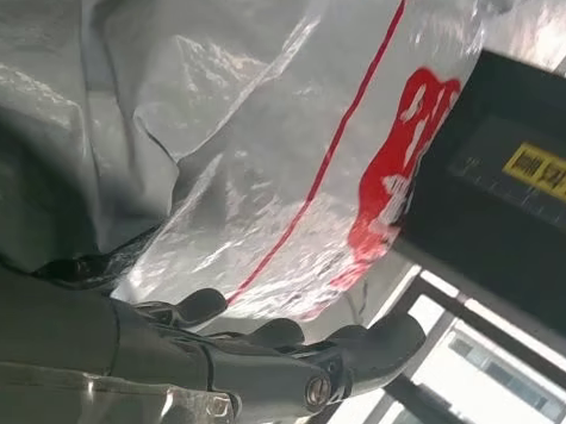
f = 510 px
From the camera's point of view, is the spot at <481, 394> or the spot at <540, 172> farther away?
The spot at <481, 394>.
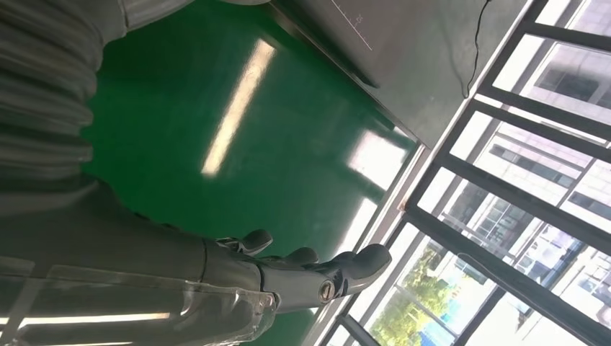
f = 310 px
From the camera's point of view, is the spot at <405, 234> or the spot at <506, 321> farther away?
The spot at <405, 234>.
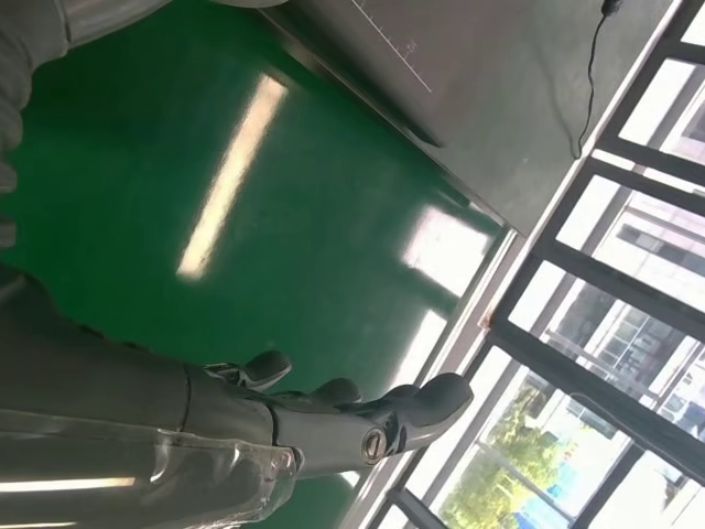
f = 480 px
From the camera's point of view, is the spot at <639, 343> or the spot at <156, 77> farther away?
The spot at <639, 343>.
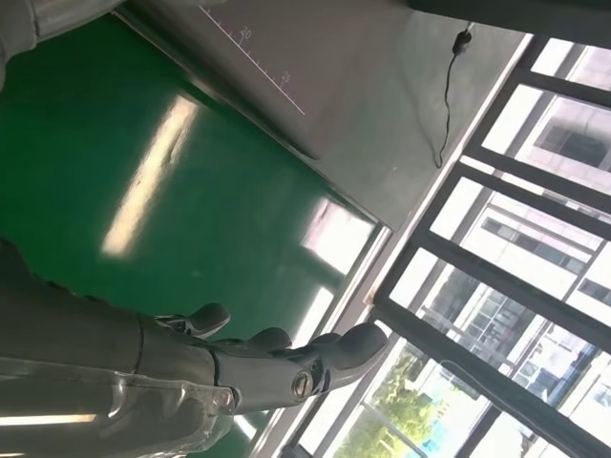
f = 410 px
From the camera's point of view, is the spot at <569, 23> or the spot at <540, 319> farther away?
The spot at <540, 319>.
